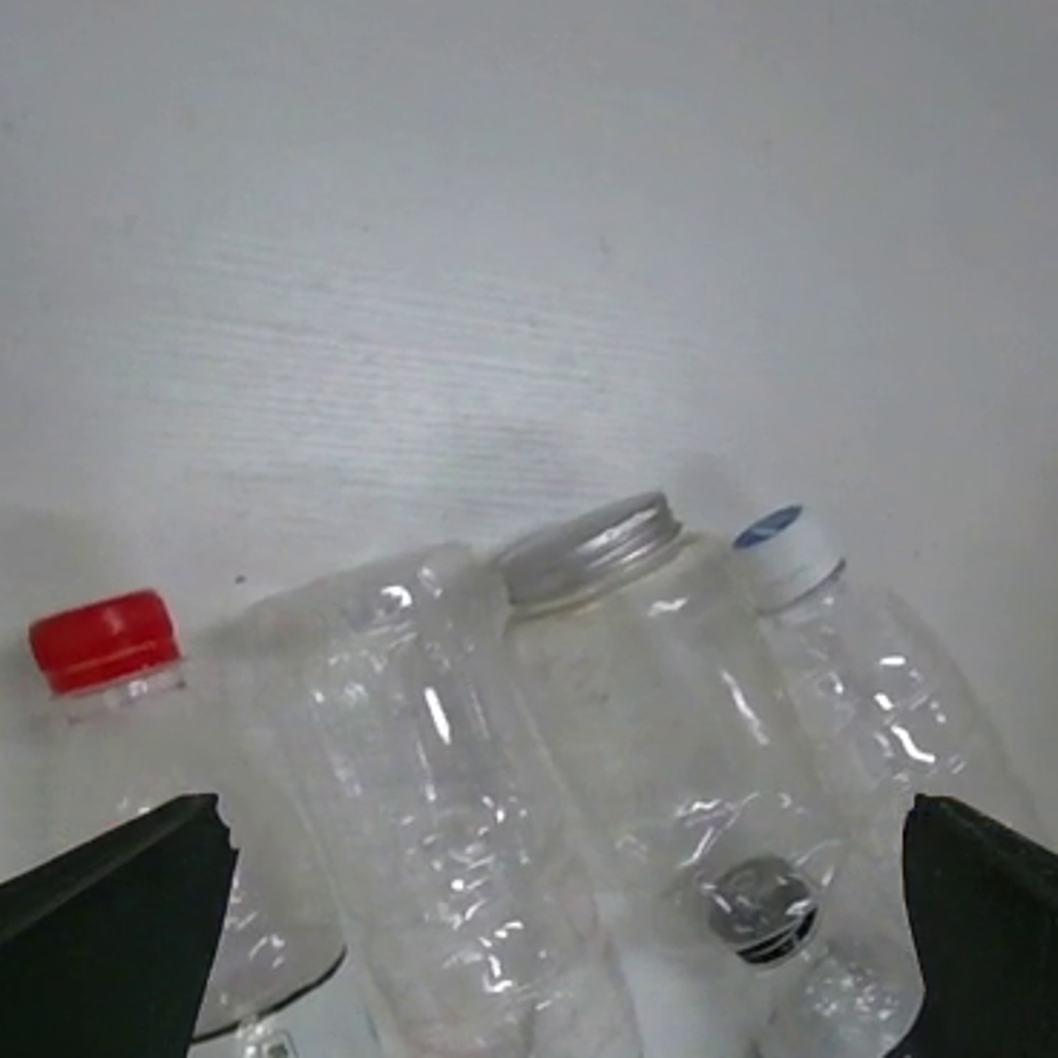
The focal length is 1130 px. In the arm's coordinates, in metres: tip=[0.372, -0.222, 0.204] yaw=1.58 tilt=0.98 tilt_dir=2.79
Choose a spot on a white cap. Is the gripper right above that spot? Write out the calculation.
White cap: at (786, 553)
Spot straight below the gripper: (273, 760)
Error right in the picture ≈ 0.147 m
Error up in the picture ≈ 0.061 m
Picture right, in the arm's axes = (cos(yaw), sin(yaw)) = (cos(1.58), sin(1.58)) = (-0.009, 1.000)
Picture up, in the arm's axes = (-sin(yaw), cos(yaw)) = (-1.000, -0.009)
Move = error right * picture right + error up * picture up = 0.147 * (-0.009, 1.000) + 0.061 * (-1.000, -0.009) = (-0.062, 0.146) m
New position = tip + move = (0.372, -0.222) + (-0.062, 0.146) = (0.310, -0.076) m
Length of the move = sqrt((-0.062)^2 + 0.146^2) = 0.159 m
Lined up (within 0.02 m)? 0.159 >= 0.02, so no
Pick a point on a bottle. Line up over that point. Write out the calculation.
Bottle: at (378, 674)
Spot straight below the gripper: (273, 760)
Error right in the picture ≈ 0.030 m
Error up in the picture ≈ 0.025 m
Picture right, in the arm's axes = (cos(yaw), sin(yaw)) = (cos(1.58), sin(1.58)) = (-0.009, 1.000)
Picture up, in the arm's axes = (-sin(yaw), cos(yaw)) = (-1.000, -0.009)
Move = error right * picture right + error up * picture up = 0.030 * (-0.009, 1.000) + 0.025 * (-1.000, -0.009) = (-0.025, 0.030) m
New position = tip + move = (0.372, -0.222) + (-0.025, 0.030) = (0.347, -0.192) m
Length of the move = sqrt((-0.025)^2 + 0.030^2) = 0.039 m
Lined up already (within 0.02 m)? 0.039 >= 0.02, so no
